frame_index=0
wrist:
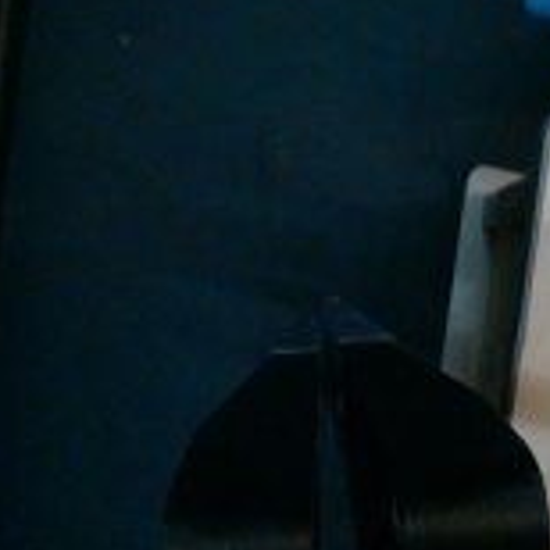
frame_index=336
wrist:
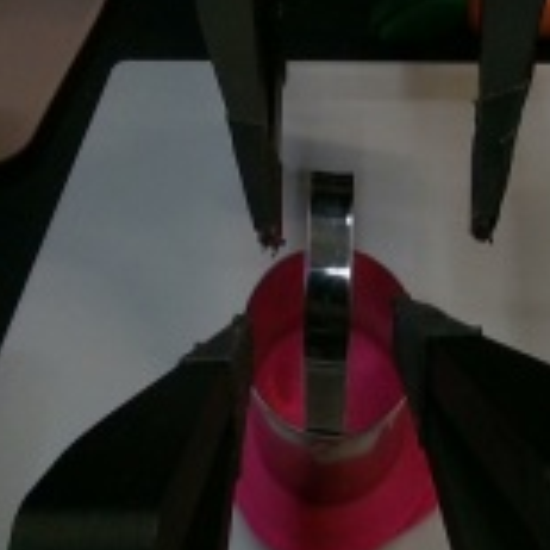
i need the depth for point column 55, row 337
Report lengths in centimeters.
Approx. 24 cm.
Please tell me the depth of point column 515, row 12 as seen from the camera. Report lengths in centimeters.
Approx. 16 cm.
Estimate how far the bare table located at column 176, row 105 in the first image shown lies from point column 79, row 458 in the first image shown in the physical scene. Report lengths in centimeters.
Approx. 16 cm.
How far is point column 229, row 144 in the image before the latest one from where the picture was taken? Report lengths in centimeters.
Approx. 31 cm.
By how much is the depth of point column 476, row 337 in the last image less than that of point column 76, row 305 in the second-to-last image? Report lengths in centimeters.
21 cm.
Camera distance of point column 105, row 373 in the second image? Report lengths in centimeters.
Approx. 23 cm.
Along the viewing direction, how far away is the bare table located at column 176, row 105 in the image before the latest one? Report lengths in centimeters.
Approx. 31 cm.
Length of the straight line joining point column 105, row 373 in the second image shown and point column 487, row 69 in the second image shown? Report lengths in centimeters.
Approx. 17 cm.
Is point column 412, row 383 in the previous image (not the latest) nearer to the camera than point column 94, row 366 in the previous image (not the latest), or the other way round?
Point column 412, row 383 in the previous image (not the latest).
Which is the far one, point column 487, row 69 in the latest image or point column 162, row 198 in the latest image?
Point column 162, row 198 in the latest image.
